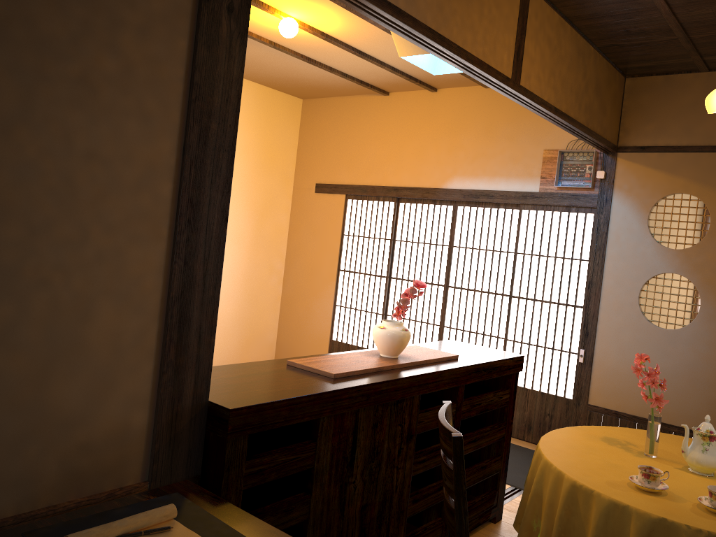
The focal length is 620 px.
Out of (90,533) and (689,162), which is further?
(689,162)

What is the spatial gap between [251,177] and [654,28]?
162 inches

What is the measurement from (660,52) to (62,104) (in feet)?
13.3

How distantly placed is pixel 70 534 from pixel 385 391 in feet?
4.57

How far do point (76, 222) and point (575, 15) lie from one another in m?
3.32

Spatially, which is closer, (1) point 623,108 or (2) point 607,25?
(2) point 607,25

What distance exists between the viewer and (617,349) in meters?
4.81

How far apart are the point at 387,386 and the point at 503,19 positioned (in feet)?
6.59

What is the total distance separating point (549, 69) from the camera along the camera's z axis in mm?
3756

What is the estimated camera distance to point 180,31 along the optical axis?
69.7 inches

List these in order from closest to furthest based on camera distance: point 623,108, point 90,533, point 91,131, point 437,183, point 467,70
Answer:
point 90,533
point 91,131
point 467,70
point 623,108
point 437,183

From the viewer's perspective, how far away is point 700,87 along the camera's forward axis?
4.55m

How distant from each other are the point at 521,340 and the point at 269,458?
365 cm

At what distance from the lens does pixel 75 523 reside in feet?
4.87

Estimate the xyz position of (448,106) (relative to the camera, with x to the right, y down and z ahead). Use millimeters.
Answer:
(859, -1366, 5881)

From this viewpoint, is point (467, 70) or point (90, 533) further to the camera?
point (467, 70)

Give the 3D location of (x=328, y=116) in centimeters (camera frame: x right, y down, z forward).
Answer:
(-33, -148, 683)

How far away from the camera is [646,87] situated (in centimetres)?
478

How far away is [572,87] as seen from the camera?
4.06 meters

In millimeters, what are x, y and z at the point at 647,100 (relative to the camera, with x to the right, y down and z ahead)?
(2232, -1157, 4773)

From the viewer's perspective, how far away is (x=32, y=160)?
1.49 m

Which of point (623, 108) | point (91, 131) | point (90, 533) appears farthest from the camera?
point (623, 108)

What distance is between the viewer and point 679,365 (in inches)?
179
